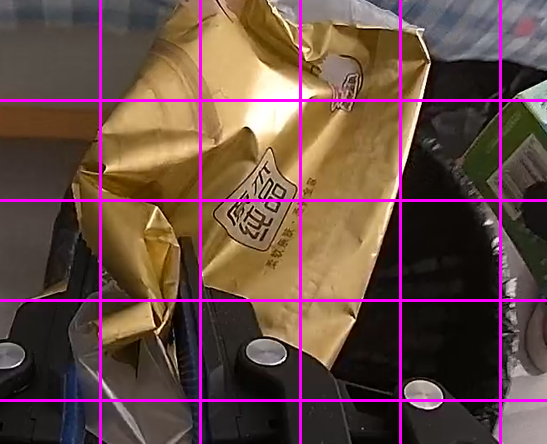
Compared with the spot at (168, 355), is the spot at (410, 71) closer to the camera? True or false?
False

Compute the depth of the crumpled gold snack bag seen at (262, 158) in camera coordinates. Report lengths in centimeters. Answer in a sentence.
Looking through the camera, the crumpled gold snack bag seen at (262, 158) is about 13.0 cm away.

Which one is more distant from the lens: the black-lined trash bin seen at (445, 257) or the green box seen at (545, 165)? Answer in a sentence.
Checking the black-lined trash bin seen at (445, 257) against the green box seen at (545, 165), the farther from the camera turns out to be the black-lined trash bin.

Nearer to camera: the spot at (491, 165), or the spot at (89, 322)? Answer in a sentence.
Between the spot at (491, 165) and the spot at (89, 322), the one closer to the camera is the spot at (89, 322).

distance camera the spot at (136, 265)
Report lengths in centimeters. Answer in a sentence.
Looking through the camera, the spot at (136, 265) is about 9.4 cm away.

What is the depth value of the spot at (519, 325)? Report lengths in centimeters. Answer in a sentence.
The camera is separated from the spot at (519, 325) by 63.1 cm.

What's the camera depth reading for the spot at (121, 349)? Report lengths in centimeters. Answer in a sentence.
The spot at (121, 349) appears at a camera distance of 9.3 cm.

